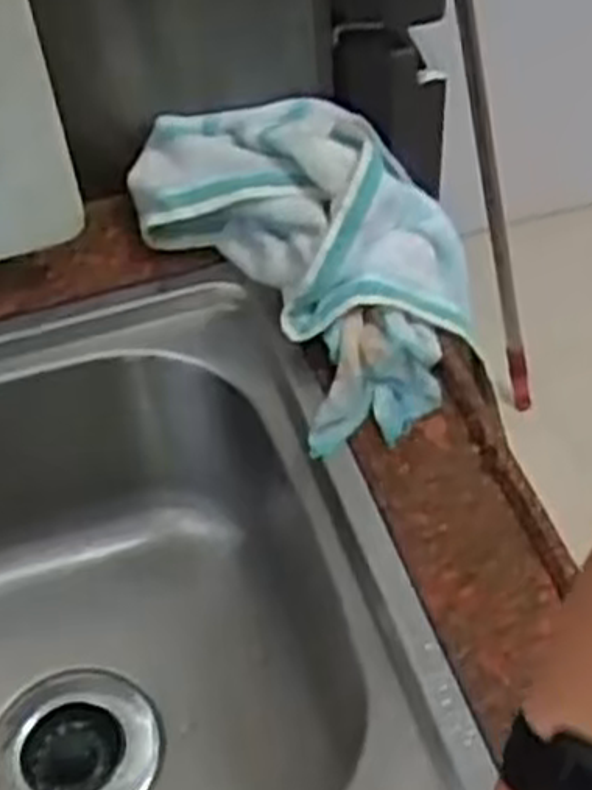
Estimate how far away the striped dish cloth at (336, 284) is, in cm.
69.8
